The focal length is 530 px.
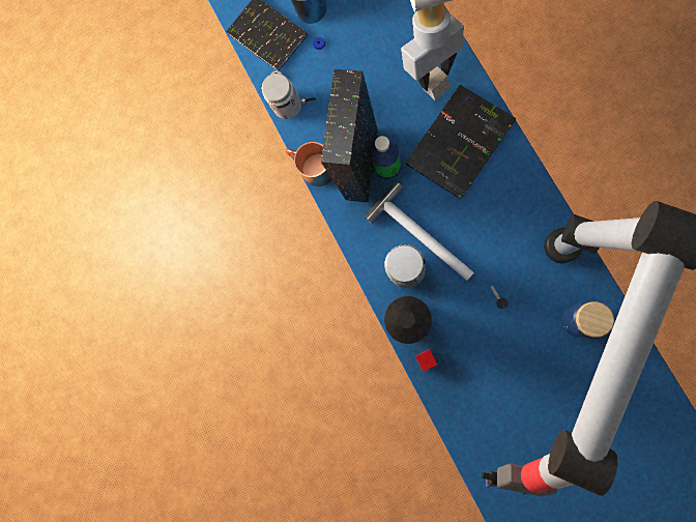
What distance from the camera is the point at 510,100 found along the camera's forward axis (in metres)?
2.150

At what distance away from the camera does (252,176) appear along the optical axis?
2.277 meters

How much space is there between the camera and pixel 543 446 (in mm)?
1132

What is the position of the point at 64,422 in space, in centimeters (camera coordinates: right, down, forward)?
(-119.4, 68.0, 227.2)

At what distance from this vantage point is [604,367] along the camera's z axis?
0.615m

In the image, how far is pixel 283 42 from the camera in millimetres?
1318

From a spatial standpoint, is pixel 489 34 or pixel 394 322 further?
pixel 489 34

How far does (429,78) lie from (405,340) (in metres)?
0.586

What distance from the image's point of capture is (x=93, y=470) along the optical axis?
2.229 m

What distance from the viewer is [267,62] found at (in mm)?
1318

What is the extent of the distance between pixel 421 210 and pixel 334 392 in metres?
1.119

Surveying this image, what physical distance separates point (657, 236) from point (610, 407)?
20.9 cm

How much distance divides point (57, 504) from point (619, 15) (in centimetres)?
307.3

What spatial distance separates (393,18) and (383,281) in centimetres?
64.9

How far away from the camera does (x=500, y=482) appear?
2.588 feet

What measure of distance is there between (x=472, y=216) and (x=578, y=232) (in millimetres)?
298

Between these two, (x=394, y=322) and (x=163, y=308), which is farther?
(x=163, y=308)

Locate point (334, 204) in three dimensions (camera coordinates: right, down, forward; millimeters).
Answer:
(-33, -135, 1264)

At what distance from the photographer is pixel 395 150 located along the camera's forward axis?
3.699ft

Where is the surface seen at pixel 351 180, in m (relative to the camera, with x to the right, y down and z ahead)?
(0.008, -0.162, 1.067)
